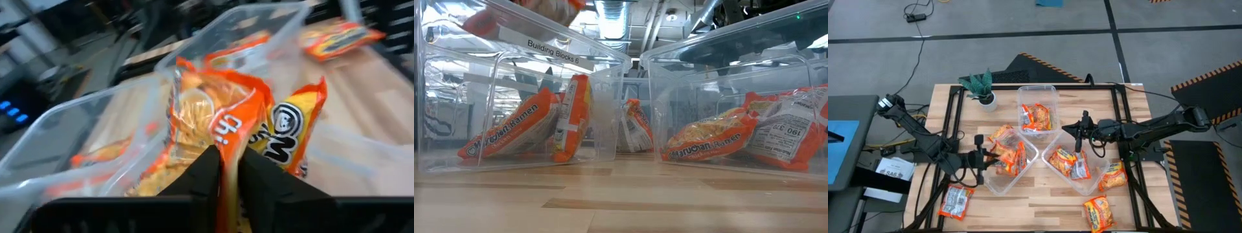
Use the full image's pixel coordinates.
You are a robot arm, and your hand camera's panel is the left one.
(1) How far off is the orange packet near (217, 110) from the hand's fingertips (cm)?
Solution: 2.4
